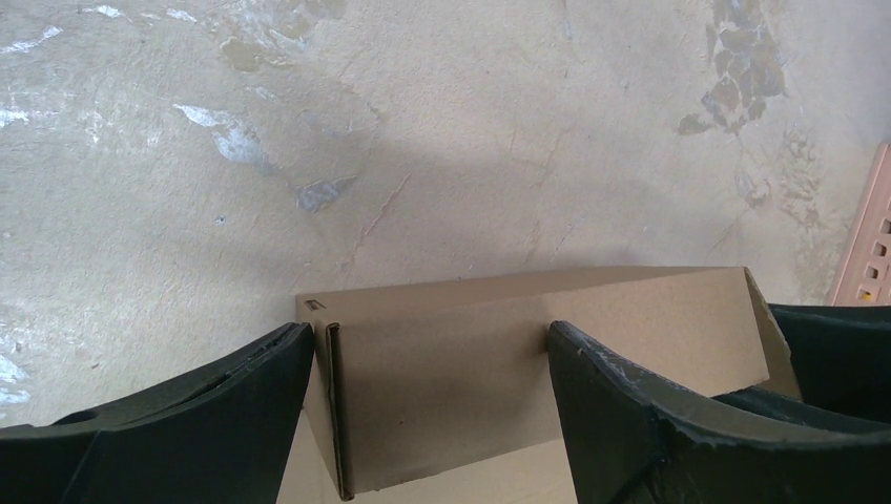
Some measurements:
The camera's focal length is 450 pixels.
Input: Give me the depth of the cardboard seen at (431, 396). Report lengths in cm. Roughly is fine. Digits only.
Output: 13
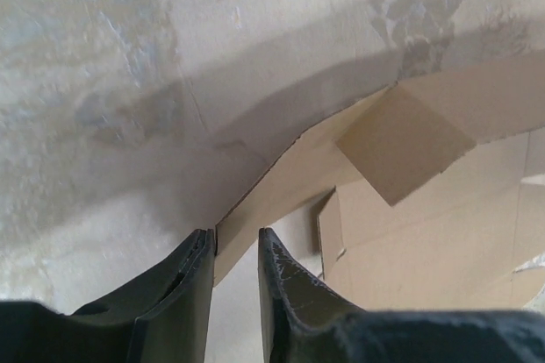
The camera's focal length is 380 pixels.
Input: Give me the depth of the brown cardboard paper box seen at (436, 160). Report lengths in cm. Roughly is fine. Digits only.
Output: 15
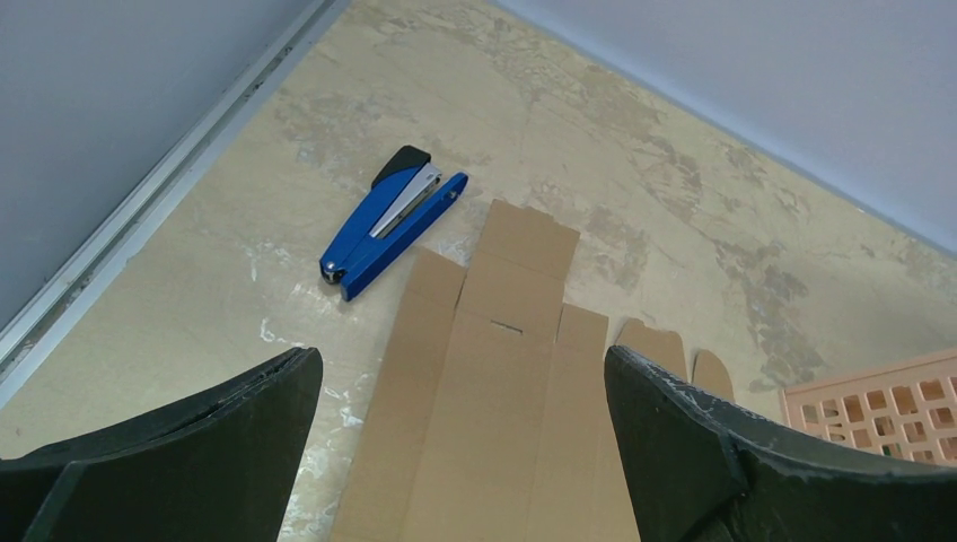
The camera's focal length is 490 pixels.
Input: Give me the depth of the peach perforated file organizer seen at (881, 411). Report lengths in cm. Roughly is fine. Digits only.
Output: 40
